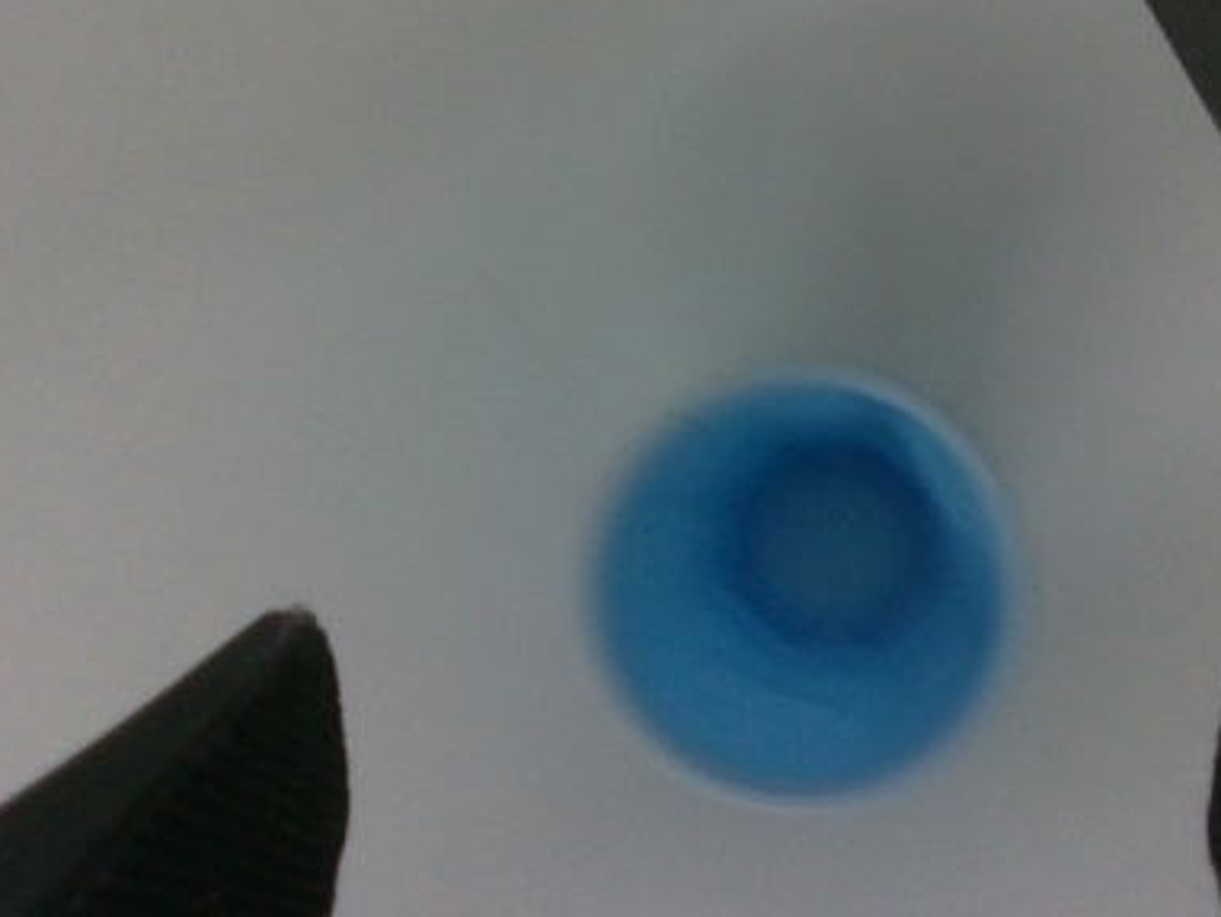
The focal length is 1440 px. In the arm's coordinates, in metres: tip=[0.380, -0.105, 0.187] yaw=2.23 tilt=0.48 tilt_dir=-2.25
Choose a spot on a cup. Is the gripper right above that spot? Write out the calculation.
Cup: pixel (803, 583)
Where the gripper would land: (836, 608)
Gap right in the picture ≈ -0.006 m
Gap up in the picture ≈ 0.005 m
Picture right, in the arm's axes = (cos(yaw), sin(yaw)) = (cos(2.23), sin(2.23)) = (-0.612, 0.790)
Picture up, in the arm's axes = (-sin(yaw), cos(yaw)) = (-0.790, -0.612)
Move = gap right * picture right + gap up * picture up = -0.006 * (-0.612, 0.790) + 0.005 * (-0.790, -0.612) = (0.000, -0.008) m
Goal = tip + move = (0.380, -0.105) + (0.000, -0.008) = (0.380, -0.113) m
Length of the move = sqrt(0.000^2 + (-0.008)^2) = 0.008 m
Lined up (within 0.02 m)? 0.008 < 0.02, so yes
